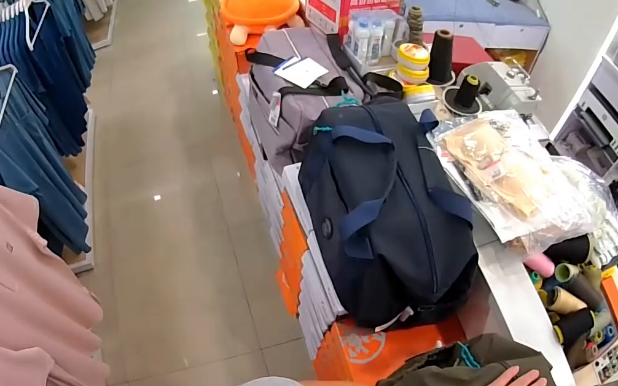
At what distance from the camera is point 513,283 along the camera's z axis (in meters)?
0.72

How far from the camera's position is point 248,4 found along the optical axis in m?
1.28

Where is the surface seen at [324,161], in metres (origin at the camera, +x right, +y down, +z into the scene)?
(0.032, -0.065, 0.780)

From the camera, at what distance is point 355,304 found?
763 millimetres

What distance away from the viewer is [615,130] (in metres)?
1.59

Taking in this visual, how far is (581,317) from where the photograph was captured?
0.66 meters

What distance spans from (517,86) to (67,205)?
1550 mm

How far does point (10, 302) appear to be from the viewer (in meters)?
0.61

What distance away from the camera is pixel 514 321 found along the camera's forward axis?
0.66 metres

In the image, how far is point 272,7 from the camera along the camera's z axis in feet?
4.18

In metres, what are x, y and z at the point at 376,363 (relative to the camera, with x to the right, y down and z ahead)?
(0.160, 0.385, 0.799)

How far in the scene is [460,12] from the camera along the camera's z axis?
1718 millimetres

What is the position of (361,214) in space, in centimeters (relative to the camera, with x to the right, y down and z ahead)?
(8.9, 3.5, 63.5)

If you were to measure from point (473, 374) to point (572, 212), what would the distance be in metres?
0.46

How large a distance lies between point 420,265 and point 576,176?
644mm
